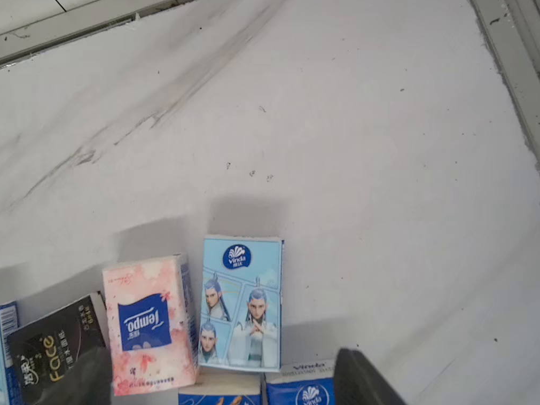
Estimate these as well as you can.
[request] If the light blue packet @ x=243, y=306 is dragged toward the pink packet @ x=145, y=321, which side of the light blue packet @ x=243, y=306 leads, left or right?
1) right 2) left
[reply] 2
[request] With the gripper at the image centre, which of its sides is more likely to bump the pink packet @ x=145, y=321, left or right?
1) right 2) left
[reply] 2
